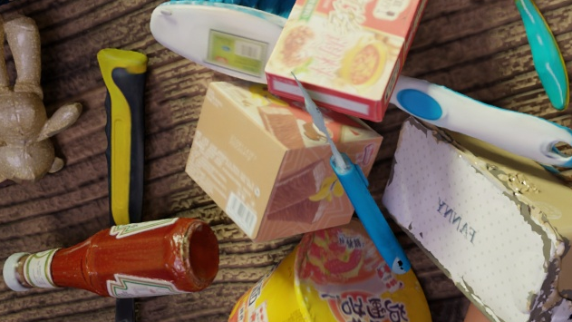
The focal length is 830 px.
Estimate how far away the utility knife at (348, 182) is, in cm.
55.6
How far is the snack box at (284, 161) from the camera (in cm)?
59.8
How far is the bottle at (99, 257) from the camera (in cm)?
69.9
